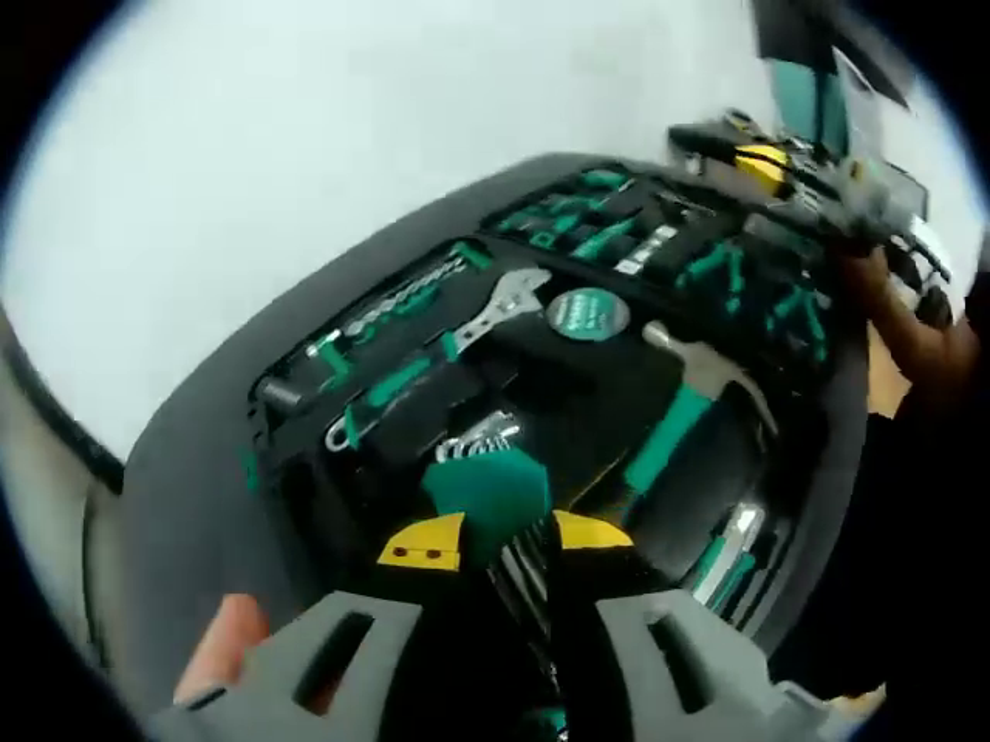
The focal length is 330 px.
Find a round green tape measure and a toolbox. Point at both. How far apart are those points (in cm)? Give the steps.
Round green tape measure: pixel (582, 316), depth: about 20.8 cm
Toolbox: pixel (310, 498), depth: about 15.7 cm
Gap across the image: about 19.8 cm
Depth gap = 20.8 - 15.7 = 5.1 cm
Distance = sqrt(gap across the image^2 + depth gap^2) = sqrt(19.8^2 + 5.1^2) = 20.4 cm
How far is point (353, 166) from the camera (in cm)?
42.2
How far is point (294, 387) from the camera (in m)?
0.22
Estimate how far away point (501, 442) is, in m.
0.16
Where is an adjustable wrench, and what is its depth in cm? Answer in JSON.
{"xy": [492, 309], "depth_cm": 23.3}
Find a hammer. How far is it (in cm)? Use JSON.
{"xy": [689, 405], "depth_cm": 15.5}
